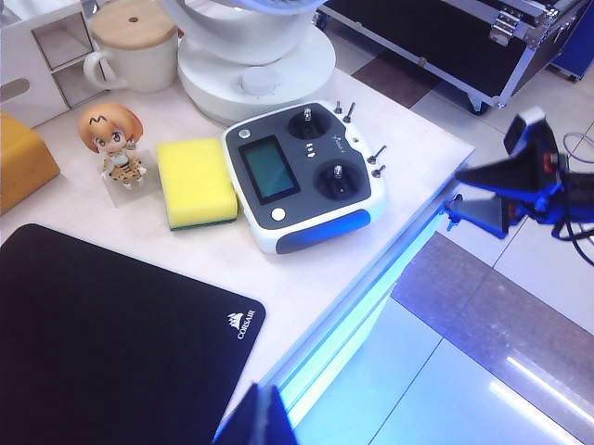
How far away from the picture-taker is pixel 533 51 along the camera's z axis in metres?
1.456

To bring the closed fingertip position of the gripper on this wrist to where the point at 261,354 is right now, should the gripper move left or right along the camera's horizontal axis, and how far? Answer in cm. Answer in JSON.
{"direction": "left", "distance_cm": 3.0}

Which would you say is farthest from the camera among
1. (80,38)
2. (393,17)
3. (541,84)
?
(541,84)

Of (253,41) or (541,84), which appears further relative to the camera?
(541,84)

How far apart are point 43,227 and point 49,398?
0.581 ft

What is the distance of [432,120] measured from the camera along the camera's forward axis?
175.5 cm

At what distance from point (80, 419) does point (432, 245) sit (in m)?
1.213

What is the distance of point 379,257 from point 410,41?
159.4cm

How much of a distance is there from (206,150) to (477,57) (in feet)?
4.864

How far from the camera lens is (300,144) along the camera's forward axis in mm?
460

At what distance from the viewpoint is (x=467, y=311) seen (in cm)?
126.5

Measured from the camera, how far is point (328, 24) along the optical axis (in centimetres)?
209.0

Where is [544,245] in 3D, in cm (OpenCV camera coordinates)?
(80.5, 7.2, 142.7)

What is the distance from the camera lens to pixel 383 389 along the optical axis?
111.7 cm

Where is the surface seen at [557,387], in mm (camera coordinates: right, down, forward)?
(688, 449, 1154)

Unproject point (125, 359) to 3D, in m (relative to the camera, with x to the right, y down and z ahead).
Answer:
(-0.155, 0.118, 0.367)

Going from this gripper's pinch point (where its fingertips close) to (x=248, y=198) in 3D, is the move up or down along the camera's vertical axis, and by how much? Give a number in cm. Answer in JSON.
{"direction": "up", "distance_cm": 6.3}

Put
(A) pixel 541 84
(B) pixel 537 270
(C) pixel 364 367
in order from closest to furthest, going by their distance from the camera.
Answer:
(C) pixel 364 367
(B) pixel 537 270
(A) pixel 541 84

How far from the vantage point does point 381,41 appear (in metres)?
1.879

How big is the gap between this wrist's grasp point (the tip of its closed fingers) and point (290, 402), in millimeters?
341

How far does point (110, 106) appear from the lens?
0.411m

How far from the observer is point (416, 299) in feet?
4.173

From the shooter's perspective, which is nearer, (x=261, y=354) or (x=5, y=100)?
(x=261, y=354)

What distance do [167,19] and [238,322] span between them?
0.391m

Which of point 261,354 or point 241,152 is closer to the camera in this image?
point 261,354

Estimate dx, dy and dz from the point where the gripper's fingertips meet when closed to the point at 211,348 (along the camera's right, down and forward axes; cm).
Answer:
(-7.5, 7.4, 28.3)

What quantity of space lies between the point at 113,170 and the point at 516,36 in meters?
1.489
